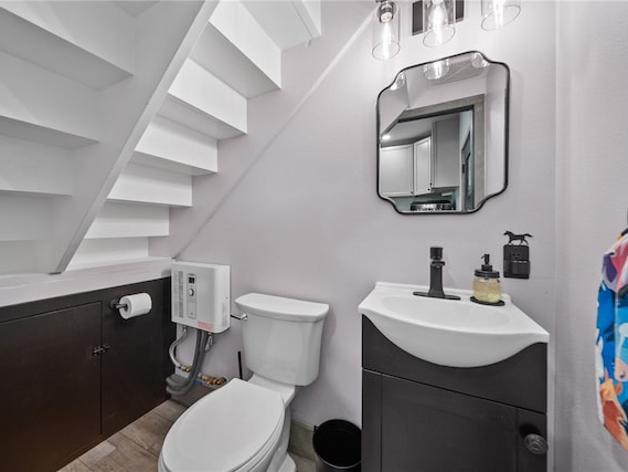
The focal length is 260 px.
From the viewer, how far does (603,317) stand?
0.58 metres

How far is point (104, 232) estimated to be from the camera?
58.5 inches

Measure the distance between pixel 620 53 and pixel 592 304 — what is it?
2.23 ft

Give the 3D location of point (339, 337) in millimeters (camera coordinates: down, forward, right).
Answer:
(525, 1349, 126)

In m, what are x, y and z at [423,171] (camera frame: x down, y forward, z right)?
(-0.29, 1.18, 0.48)

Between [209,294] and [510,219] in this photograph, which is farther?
[209,294]

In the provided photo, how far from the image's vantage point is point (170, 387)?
1.73 meters

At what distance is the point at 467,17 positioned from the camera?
3.59 feet

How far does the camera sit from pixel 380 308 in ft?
2.89

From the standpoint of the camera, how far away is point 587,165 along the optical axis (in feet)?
2.74

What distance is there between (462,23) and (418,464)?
1.66m

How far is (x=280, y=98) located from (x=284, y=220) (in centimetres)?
69

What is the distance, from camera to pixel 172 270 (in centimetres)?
167

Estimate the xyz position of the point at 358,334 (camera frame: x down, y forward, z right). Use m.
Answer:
(0.49, 1.31, 0.22)

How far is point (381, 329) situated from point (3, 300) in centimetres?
158

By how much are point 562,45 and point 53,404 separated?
8.64 ft

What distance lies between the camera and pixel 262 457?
90 centimetres

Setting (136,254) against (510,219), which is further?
(136,254)

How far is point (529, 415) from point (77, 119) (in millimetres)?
1786

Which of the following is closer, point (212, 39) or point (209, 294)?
point (212, 39)

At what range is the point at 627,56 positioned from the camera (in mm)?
693

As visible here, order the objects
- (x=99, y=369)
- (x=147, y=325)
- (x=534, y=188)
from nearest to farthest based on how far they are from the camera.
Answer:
(x=534, y=188), (x=99, y=369), (x=147, y=325)

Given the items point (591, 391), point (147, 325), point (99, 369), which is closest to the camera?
point (591, 391)
